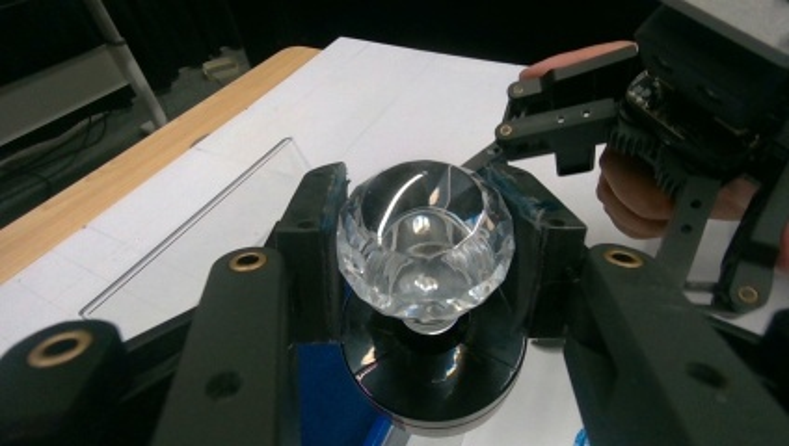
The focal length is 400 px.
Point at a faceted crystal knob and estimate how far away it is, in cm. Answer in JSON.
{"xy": [425, 244], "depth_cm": 9.3}
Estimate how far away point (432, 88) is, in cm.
45.4
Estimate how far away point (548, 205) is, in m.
0.090
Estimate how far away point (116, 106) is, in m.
1.737
